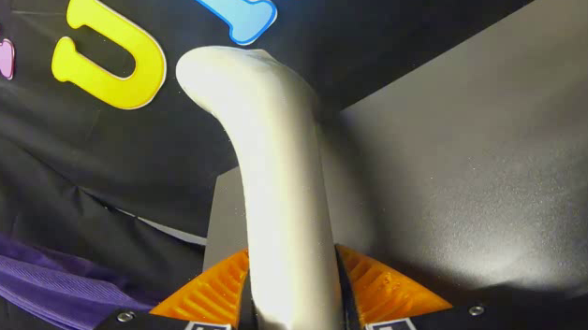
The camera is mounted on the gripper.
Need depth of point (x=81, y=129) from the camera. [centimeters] I'd say 73.5 cm.
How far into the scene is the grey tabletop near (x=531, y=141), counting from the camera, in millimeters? Estimated at 110 mm.
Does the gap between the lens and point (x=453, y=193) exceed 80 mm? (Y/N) Y
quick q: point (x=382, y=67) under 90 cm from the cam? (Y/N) Y
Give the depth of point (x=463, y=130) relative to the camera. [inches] I'd estimate 5.6 in.
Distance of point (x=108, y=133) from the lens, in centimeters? 74.5 cm, roughly.
